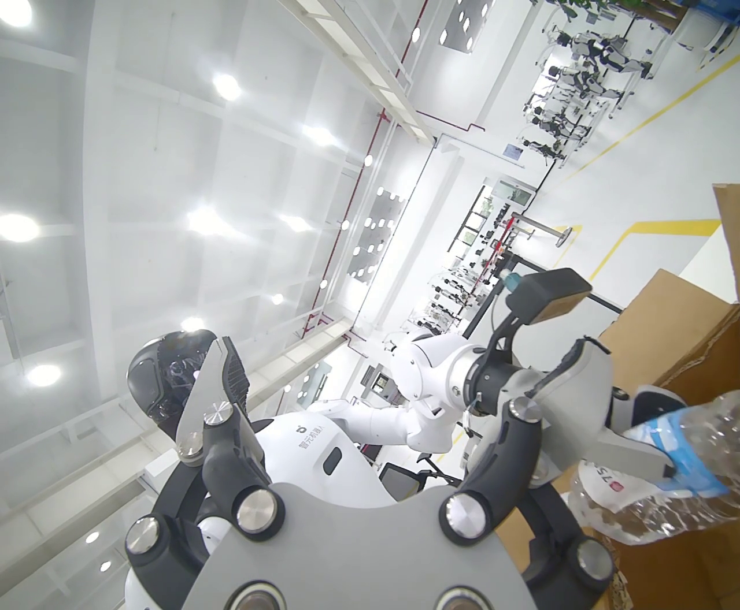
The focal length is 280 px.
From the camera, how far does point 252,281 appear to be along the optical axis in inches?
167.76

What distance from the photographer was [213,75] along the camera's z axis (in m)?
2.65

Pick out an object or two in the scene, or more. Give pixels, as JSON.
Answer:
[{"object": "bottle", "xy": [688, 462]}]

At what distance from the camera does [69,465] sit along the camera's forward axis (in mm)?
3003

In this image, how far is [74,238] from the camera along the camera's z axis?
2458mm

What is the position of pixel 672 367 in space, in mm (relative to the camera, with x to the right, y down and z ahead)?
(333, 60, 283)

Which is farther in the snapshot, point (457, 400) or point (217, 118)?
point (217, 118)

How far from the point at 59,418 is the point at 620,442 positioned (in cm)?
441.6

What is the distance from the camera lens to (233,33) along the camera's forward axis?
8.521 ft

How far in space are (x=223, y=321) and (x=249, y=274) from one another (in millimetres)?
787

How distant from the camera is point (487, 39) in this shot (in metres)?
4.30

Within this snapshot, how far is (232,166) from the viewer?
10.671ft

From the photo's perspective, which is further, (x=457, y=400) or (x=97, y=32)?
(x=97, y=32)

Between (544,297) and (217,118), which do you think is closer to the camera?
(544,297)

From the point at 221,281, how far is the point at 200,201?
3.613 feet

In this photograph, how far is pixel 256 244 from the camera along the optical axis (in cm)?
402.8

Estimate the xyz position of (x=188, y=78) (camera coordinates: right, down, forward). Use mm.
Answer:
(-1679, -2237, 2506)

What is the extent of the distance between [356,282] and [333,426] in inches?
230.14
